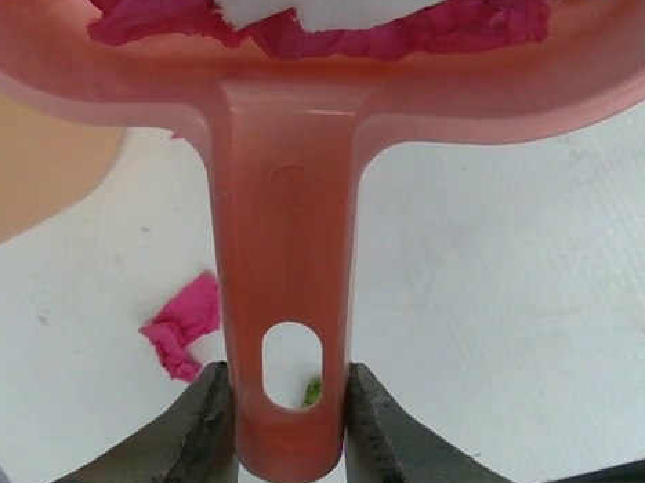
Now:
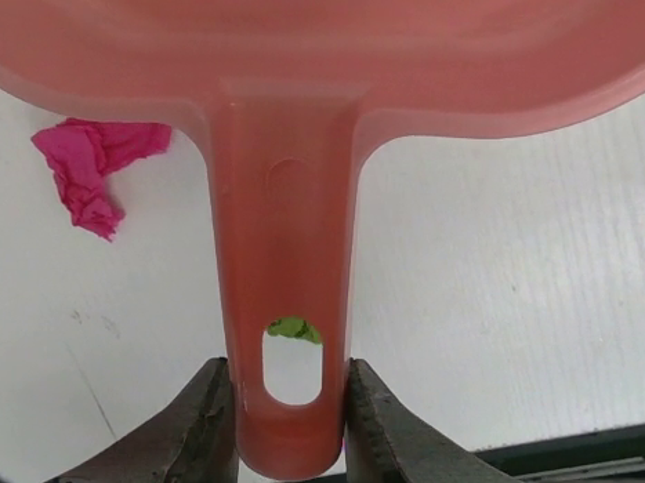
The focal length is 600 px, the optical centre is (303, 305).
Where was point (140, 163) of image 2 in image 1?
[205, 337]
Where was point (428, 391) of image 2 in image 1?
hidden
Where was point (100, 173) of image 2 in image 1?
[181, 346]
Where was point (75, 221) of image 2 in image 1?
[172, 376]
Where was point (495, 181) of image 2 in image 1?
[431, 323]
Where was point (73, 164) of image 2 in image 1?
[165, 343]
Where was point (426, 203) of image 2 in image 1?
[390, 341]
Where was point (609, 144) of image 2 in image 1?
[501, 292]
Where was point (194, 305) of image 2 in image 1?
hidden
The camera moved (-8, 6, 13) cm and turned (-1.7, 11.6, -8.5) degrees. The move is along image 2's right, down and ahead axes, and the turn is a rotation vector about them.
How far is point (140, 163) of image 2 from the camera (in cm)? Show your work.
Match in image 1: (205, 337)
Lens distortion: small
Corrected for the turn = (205, 337) rotated by (1.7, -11.6, 8.5) degrees = (72, 295)
Parallax in y = 295 − 163 = 132 px
Pixels from centre = 295 − 305 = -10 px
Depth = (focal length × move down − pixels from centre × move ahead) / parallax = (600 × 6 − (-10) × 13) / 132 = (3600 − (-130)) / 132 = 3730 / 132 = 28.3 cm
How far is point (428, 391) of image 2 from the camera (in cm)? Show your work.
Match in image 1: hidden, so can't triangulate
Estimated depth ≈ 29.9 cm
